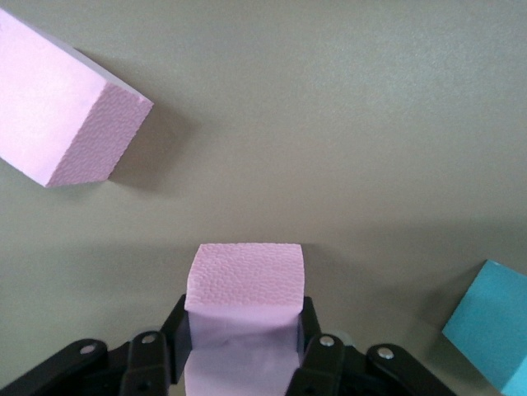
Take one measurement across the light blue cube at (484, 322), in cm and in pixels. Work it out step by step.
Real size ≈ 6.8 cm
Opposite edges: (484, 264), (484, 377)
Apparent size = 377 - 264 = 113 px
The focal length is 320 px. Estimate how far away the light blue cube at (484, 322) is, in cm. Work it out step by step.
Depth = focal length × real size / apparent size = 320 × 6.8 / 113 = 19.3 cm
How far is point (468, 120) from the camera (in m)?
0.195
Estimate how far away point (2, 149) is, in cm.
14.4
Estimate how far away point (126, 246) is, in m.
0.210
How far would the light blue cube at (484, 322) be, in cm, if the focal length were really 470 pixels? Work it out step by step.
Depth = focal length × real size / apparent size = 470 × 6.8 / 113 = 28.3 cm
